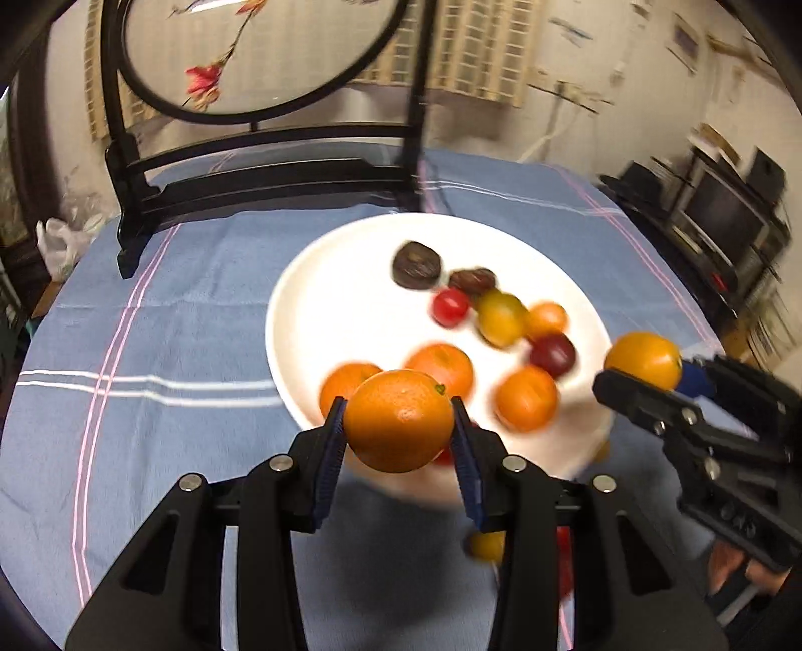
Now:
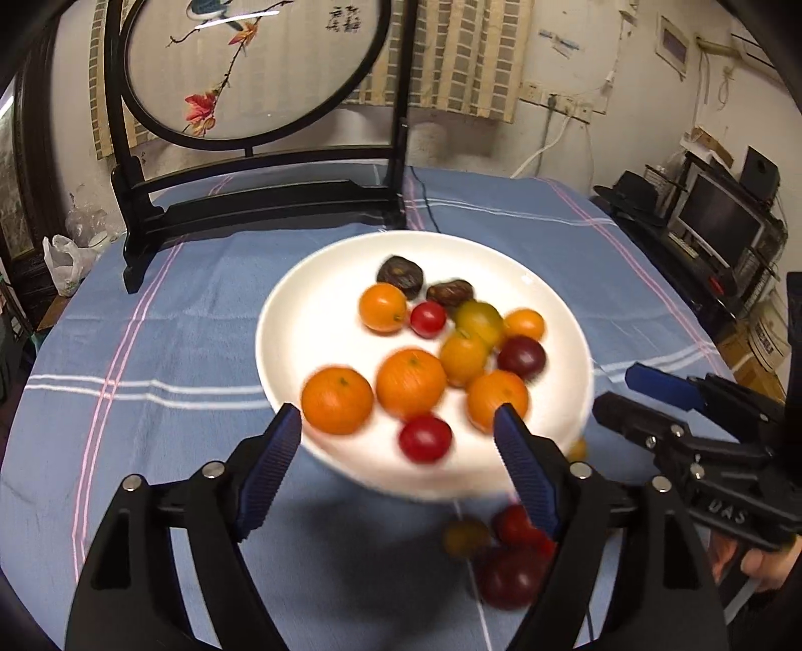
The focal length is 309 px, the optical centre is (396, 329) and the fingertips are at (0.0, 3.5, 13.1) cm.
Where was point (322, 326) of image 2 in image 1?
[335, 314]
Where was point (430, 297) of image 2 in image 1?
[454, 284]
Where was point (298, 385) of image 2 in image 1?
[315, 380]
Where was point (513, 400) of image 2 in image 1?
[541, 397]
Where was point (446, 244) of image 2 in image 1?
[468, 229]
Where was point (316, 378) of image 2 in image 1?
[336, 374]
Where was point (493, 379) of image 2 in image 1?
[523, 375]
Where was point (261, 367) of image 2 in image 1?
[273, 359]
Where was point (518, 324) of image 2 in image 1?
[542, 317]
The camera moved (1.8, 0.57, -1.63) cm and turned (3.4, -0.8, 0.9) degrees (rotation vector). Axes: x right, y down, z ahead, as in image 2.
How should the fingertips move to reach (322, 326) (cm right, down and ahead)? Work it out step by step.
Same point in image 1: (335, 314)
Lens distortion: too large to triangulate
Depth ≈ 24.5 cm
Right of the camera = (x - centre x) * depth / focal length = (322 - 396) * 24.5 / 309 = -5.9 cm
Down from the camera = (y - centre y) * depth / focal length = (326 - 329) * 24.5 / 309 = -0.2 cm
From the fingertips = (right, down, depth) - fingertips = (-5.9, -0.2, 24.5) - (0.0, 3.5, 13.1) = (-5.9, -3.7, 11.4) cm
Between the fingers? no
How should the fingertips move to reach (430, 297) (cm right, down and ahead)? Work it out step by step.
Same point in image 1: (454, 284)
Lens distortion: small
Without the rotation = (454, 284) rotated by (-3.4, 0.8, -0.9) degrees = (457, 302)
Parallax in x = 457 - 430 = 27 px
Pixels from centre = 457 - 396 = 61 px
Depth = (focal length * move right - pixels from centre * move ahead) / parallax = (309 * 1.8 - 61 * (-1.63)) / 27 = (556.2 - (-99.43)) / 27 = 655.63 / 27 = 24.3 cm
Right of the camera = (x - centre x) * depth / focal length = (430 - 396) * 24.3 / 309 = 2.7 cm
Down from the camera = (y - centre y) * depth / focal length = (297 - 329) * 24.3 / 309 = -2.5 cm
From the fingertips = (right, down, depth) - fingertips = (2.7, -2.5, 24.3) - (0.0, 3.5, 13.1) = (2.7, -6.0, 11.2) cm
Between the fingers? no
